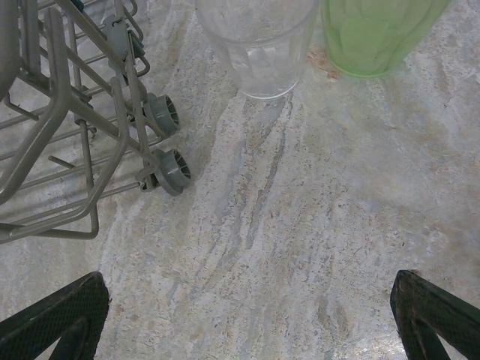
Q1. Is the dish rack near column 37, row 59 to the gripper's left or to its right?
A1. Easy: left.

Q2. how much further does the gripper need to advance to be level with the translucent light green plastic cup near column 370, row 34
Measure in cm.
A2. About 12.3 centimetres.

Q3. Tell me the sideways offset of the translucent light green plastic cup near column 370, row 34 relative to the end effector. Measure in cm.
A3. 7.2 centimetres to the right to line up with the translucent light green plastic cup near column 370, row 34.

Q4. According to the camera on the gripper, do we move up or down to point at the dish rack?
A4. Shift up.

